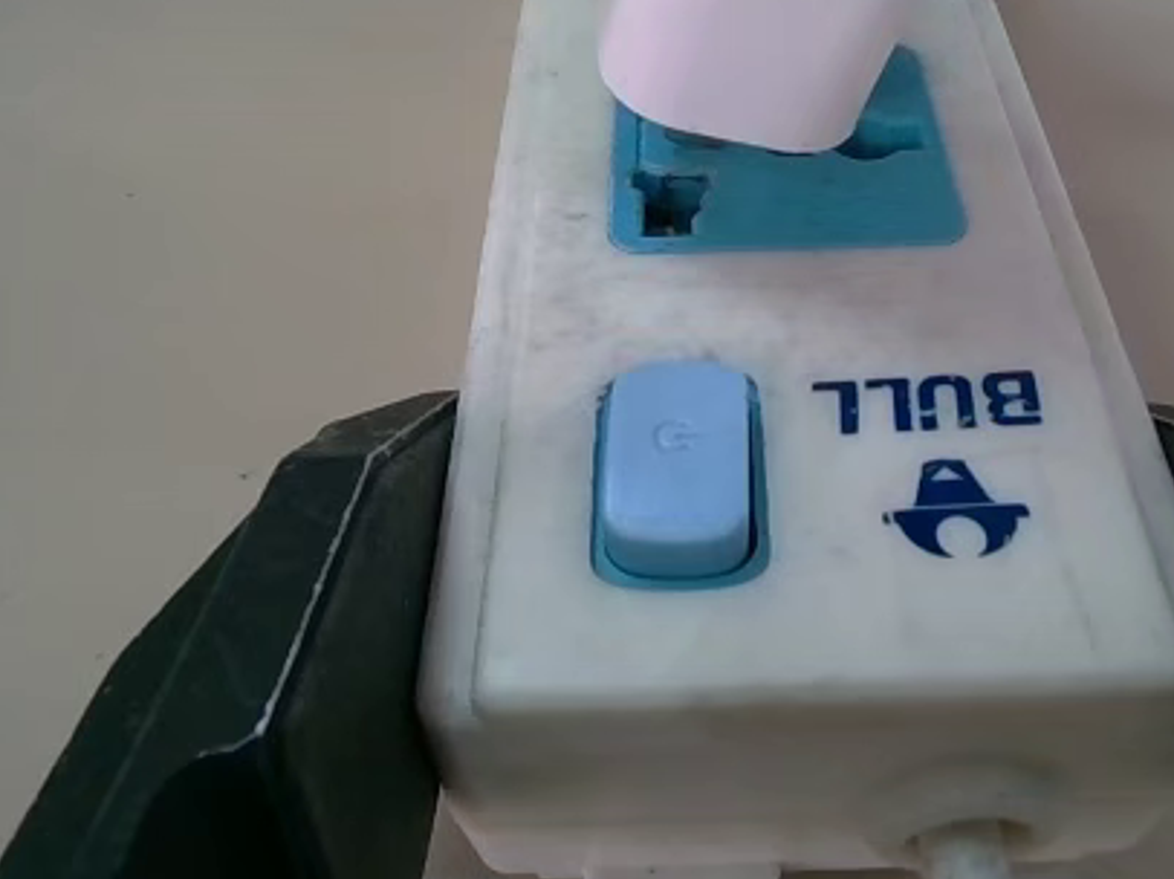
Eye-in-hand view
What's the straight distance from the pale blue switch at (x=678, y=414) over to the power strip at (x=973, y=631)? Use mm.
roughly 25 mm
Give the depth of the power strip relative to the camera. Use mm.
Looks like 75 mm.
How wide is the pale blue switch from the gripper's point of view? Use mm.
10 mm wide.
